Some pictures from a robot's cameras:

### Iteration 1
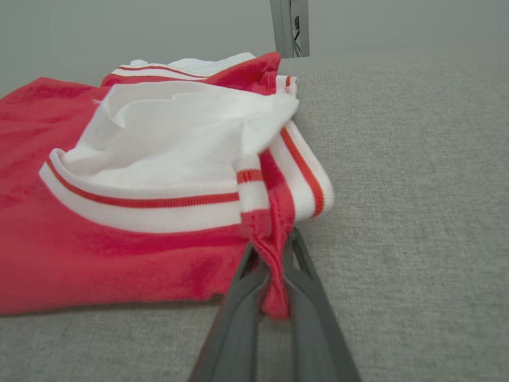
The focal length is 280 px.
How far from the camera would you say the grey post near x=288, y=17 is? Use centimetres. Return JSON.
{"estimate_cm": 54.6}
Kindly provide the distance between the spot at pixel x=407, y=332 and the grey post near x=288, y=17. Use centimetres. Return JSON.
{"estimate_cm": 59.2}
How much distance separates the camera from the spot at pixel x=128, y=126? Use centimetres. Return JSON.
{"estimate_cm": 14.7}
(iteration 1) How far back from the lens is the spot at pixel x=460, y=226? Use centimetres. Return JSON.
{"estimate_cm": 11.1}

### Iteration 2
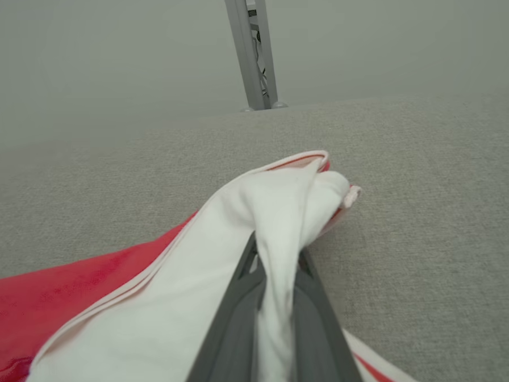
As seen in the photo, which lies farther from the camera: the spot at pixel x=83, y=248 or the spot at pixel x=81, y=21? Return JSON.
{"estimate": "spot at pixel x=81, y=21"}
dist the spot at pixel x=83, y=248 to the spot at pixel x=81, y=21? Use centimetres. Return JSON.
{"estimate_cm": 54.5}
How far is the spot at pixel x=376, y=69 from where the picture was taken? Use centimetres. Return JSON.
{"estimate_cm": 56.2}
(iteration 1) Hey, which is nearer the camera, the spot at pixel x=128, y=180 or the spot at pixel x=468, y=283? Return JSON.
{"estimate": "spot at pixel x=468, y=283"}
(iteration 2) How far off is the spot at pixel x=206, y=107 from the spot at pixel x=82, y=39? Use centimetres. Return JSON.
{"estimate_cm": 26.5}

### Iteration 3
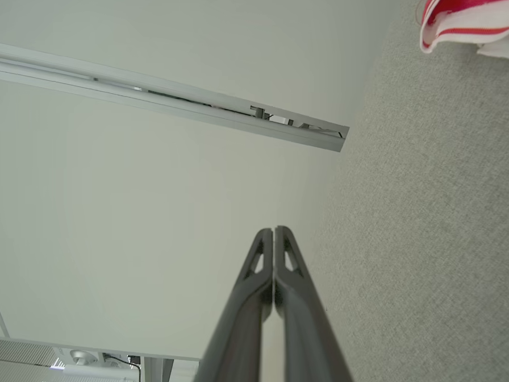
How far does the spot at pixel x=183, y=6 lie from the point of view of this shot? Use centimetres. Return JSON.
{"estimate_cm": 60.8}
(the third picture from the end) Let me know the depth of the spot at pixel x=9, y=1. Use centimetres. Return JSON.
{"estimate_cm": 59.2}

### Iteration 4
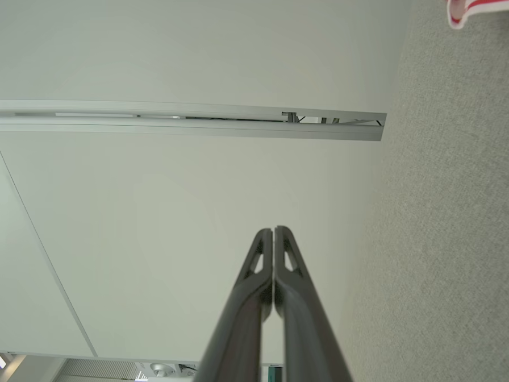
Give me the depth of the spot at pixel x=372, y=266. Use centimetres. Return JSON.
{"estimate_cm": 34.4}
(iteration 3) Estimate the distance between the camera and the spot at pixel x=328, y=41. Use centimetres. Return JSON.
{"estimate_cm": 62.2}
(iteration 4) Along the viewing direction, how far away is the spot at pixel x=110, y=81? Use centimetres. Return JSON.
{"estimate_cm": 69.5}
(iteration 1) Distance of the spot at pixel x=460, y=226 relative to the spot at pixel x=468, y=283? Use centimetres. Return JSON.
{"estimate_cm": 2.7}
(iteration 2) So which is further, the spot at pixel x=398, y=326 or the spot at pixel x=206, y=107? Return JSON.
{"estimate": "spot at pixel x=206, y=107"}
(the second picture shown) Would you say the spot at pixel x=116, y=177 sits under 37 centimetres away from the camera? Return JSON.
{"estimate": true}
